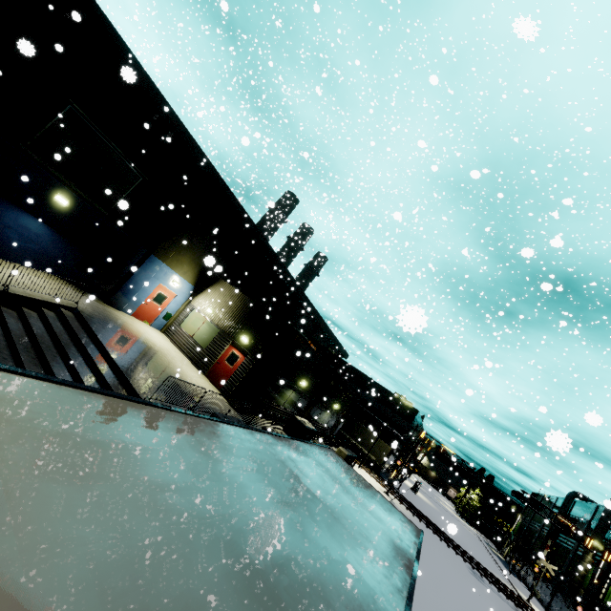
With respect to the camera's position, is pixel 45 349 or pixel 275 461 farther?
pixel 45 349

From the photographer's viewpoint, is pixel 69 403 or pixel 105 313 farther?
pixel 105 313

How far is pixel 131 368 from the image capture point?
10.7 m

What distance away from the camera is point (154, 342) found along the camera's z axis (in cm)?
1602

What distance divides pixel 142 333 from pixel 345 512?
14.9 meters

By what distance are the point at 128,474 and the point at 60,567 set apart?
0.73m

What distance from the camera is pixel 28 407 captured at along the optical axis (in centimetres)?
181

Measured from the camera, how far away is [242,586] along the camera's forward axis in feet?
5.66

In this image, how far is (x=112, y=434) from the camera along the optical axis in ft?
7.00

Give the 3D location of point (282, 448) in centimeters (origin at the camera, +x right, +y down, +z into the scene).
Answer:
(-37, 227, 486)

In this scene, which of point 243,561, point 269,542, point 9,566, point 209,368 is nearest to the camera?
point 9,566

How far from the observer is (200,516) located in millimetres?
2018

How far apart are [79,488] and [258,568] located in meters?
1.20

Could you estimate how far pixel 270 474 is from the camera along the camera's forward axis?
3.54 metres

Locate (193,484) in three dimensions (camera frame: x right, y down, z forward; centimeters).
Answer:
(-84, 134, 228)

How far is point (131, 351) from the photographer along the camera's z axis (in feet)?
39.9

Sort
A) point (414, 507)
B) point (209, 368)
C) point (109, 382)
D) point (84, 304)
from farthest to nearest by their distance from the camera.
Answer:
1. point (414, 507)
2. point (209, 368)
3. point (84, 304)
4. point (109, 382)

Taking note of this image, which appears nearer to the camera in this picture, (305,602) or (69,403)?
(305,602)

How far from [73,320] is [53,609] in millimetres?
13377

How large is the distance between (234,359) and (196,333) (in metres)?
3.56

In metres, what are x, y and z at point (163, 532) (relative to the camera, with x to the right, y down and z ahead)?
(-0.78, 1.25, 1.68)

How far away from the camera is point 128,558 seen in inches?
55.2

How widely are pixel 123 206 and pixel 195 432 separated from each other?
4474 mm
